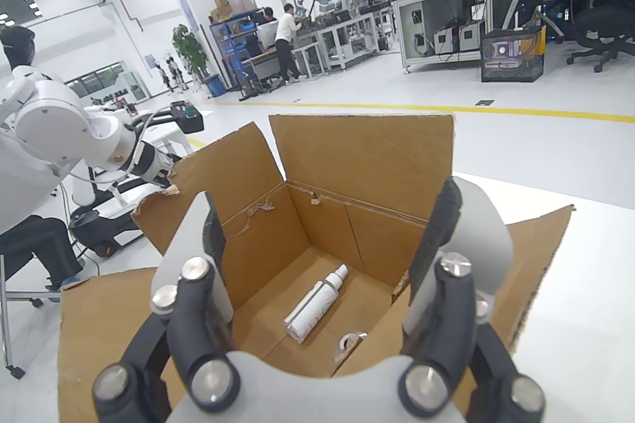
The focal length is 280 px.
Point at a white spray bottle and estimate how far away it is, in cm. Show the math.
Location: (315, 303)
Edges: (290, 334), (345, 265)
Size in pixels = √((345 − 290)² + (334 − 265)²) = 88 px
Real size ≈ 13.8 cm
Distance from the camera = focal length × real size ÷ size in pixels = 280 × 13.8 ÷ 88 = 43.9 cm
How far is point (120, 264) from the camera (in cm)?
189.2
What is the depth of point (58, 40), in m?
5.383
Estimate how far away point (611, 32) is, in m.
2.229
